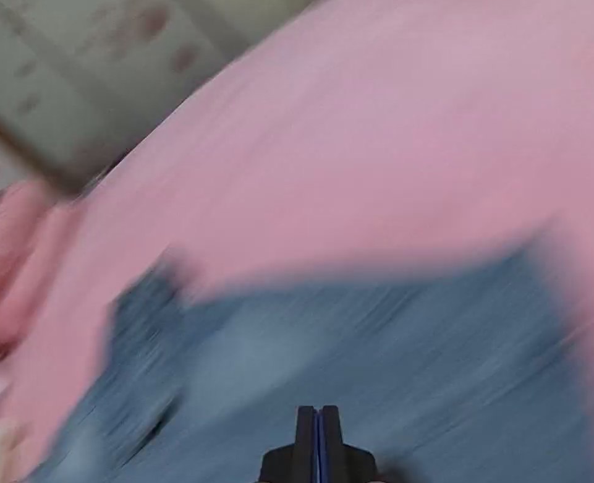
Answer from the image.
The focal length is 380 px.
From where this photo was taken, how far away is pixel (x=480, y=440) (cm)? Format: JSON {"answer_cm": 12.0}
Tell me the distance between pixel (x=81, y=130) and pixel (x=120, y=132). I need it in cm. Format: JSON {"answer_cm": 26.8}
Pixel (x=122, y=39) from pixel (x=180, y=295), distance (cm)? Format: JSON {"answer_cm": 192.9}
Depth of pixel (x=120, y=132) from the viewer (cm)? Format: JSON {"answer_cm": 205.6}
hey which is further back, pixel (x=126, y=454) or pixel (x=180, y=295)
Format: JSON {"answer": "pixel (x=180, y=295)"}
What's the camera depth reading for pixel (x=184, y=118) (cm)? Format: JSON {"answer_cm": 102.4}
